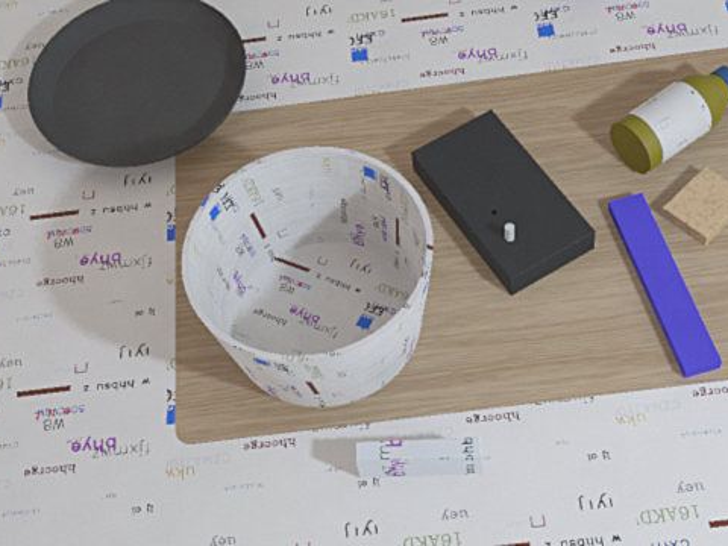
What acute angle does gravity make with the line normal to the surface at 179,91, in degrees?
Around 0°.
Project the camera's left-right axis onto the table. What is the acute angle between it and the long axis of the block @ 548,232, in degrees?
Around 60°.
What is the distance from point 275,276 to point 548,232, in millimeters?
Around 238 mm.
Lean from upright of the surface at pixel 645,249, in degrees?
Around 90°.
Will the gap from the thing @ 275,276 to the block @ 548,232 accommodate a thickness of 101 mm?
No.
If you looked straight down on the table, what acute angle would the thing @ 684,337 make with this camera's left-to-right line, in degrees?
Around 75°.
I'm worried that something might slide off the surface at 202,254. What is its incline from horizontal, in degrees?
Around 82°.
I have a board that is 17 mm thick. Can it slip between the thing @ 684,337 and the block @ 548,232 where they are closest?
Yes.
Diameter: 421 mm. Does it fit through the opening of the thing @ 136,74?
No.
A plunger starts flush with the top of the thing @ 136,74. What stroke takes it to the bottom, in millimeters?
Around 19 mm.
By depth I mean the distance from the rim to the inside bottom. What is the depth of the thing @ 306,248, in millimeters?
Around 110 mm.
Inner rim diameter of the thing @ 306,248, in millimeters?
Around 187 mm.
